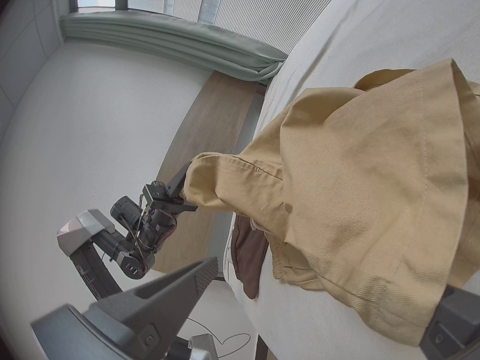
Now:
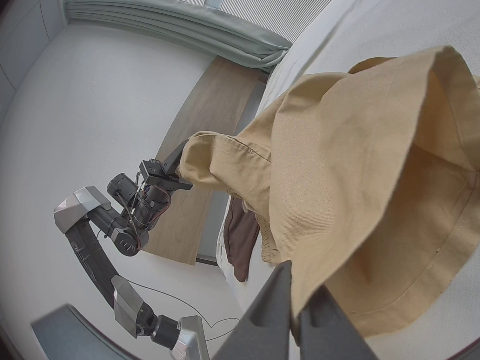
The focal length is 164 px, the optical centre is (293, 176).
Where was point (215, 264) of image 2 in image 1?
[222, 279]
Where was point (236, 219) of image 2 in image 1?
[243, 235]
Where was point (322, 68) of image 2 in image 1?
[322, 81]
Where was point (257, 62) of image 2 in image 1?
[254, 75]
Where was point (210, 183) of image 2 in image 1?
[216, 206]
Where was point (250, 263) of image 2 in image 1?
[260, 280]
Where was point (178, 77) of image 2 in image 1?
[177, 94]
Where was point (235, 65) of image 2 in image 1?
[232, 79]
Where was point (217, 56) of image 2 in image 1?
[214, 71]
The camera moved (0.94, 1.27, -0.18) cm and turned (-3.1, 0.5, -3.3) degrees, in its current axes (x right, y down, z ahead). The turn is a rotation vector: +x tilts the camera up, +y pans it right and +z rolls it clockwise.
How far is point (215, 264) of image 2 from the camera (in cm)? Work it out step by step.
In image 1: (222, 279)
Lens distortion: too large to triangulate
Depth ≈ 78.9 cm
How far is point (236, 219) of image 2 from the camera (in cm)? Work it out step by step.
In image 1: (243, 235)
Lens distortion: small
Corrected for the turn = (243, 235) rotated by (3.1, -0.5, 3.3) degrees = (239, 222)
Shift in x = 239 - 236 = 3 px, too small to triangulate
Depth ≈ 49.6 cm
